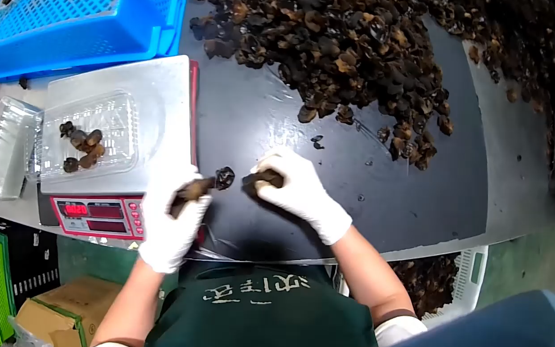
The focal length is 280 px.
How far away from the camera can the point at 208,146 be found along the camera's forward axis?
48.8 centimetres

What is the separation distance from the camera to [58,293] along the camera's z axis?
823 millimetres

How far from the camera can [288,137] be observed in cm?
49.5

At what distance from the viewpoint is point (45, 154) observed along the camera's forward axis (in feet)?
1.15

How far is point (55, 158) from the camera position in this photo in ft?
1.17

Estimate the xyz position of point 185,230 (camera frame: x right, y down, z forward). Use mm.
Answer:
(-102, 66, 295)

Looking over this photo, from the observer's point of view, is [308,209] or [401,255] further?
[401,255]

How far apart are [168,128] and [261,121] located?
0.18 metres

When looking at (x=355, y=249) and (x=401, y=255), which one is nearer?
(x=355, y=249)

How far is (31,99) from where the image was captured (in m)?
0.46

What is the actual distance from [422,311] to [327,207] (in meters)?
0.81

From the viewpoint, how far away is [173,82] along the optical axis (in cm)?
38.2

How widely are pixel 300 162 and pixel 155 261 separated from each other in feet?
0.80

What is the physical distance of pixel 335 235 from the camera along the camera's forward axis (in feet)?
1.25

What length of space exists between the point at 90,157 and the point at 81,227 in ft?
0.54

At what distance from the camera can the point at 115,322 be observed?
28.5 cm

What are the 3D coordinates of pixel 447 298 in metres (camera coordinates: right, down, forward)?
(0.721, 0.507, 0.876)

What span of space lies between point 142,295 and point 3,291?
1.16 metres

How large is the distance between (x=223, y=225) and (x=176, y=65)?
285mm

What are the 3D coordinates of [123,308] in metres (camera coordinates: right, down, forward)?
(-0.192, 0.186, 0.289)
